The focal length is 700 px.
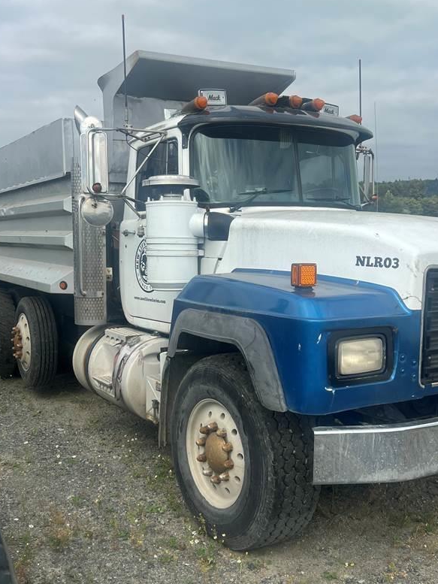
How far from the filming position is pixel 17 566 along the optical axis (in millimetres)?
3652

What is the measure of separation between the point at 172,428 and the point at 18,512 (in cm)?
112

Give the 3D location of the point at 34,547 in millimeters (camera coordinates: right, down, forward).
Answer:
(-1041, 1438, 3905)

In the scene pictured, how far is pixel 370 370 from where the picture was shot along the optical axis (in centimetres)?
333

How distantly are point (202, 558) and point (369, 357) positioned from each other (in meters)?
1.45

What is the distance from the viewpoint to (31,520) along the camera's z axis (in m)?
4.27

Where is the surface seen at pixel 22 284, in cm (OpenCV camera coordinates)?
(-200, -8, 708)

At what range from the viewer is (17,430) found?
6.09 meters

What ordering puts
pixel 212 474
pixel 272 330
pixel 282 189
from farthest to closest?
pixel 282 189 > pixel 212 474 > pixel 272 330

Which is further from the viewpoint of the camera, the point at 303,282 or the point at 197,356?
the point at 197,356

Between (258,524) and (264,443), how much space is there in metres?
0.44

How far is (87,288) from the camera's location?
5.78 m

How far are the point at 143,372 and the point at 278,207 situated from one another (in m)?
1.54

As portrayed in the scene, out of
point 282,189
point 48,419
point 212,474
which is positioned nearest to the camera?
point 212,474

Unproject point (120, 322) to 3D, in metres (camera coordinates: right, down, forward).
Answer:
(-0.86, 0.26, 6.10)

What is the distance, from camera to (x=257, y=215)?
15.1ft

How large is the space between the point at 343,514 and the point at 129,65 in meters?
4.15

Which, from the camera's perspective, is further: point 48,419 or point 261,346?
point 48,419

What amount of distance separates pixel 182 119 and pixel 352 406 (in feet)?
8.38

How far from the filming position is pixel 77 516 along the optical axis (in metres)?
4.32

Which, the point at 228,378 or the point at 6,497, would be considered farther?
the point at 6,497

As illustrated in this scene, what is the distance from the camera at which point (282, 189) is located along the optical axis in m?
5.04

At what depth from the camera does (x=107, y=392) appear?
5.57 meters
